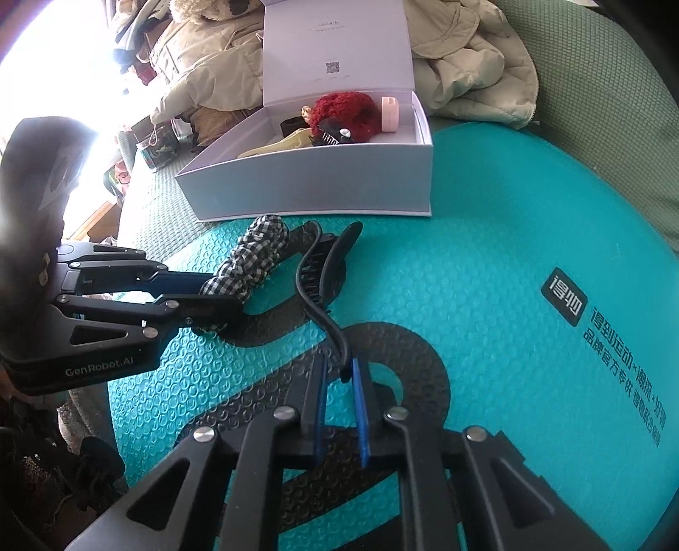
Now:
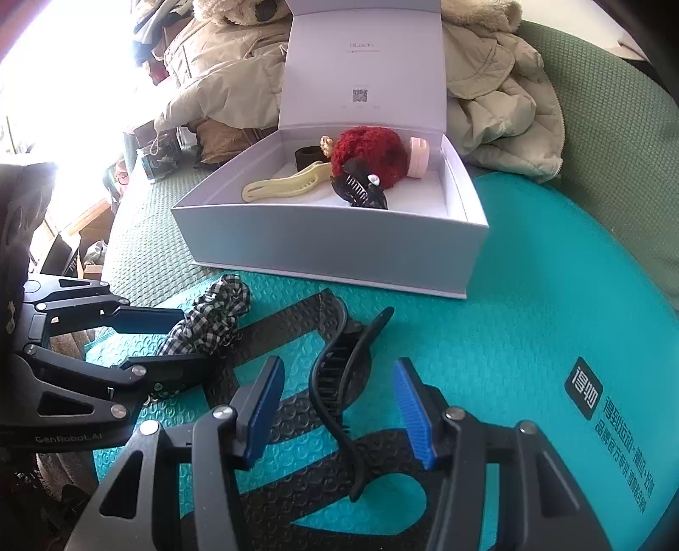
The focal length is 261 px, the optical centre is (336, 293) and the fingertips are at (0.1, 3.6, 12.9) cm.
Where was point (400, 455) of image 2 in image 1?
[374, 346]
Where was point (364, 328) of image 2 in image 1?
[336, 237]
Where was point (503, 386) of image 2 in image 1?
[472, 287]
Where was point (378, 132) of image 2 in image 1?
[349, 95]
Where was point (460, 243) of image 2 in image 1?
[411, 164]
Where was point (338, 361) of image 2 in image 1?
[316, 265]
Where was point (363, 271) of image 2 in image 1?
[339, 201]
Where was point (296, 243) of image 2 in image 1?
[280, 185]
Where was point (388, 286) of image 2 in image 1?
[360, 212]
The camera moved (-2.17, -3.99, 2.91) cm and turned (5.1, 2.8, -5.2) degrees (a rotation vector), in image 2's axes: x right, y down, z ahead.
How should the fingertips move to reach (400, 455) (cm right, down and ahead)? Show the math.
In image 1: (374, 346)
Lens distortion: too large to triangulate
Estimated depth: about 11.3 cm
Right of the camera: about 3.3 cm
Down from the camera: about 8.4 cm
From the fingertips = (right, down, depth) - fingertips = (3.3, 8.4, 11.3) - (0.1, 3.6, 12.9) = (3.2, 4.8, -1.6) cm
Between the fingers? no
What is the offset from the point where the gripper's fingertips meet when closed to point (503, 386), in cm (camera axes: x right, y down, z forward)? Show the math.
In image 1: (472, 287)
Lens distortion: too large to triangulate
Estimated depth: about 12.8 cm
Right of the camera: about 10.2 cm
Down from the camera: about 5.7 cm
From the fingertips = (right, down, depth) - fingertips = (10.2, 5.7, 12.8) - (0.1, 3.6, 12.9) = (10.1, 2.1, -0.1) cm
Between the fingers? no
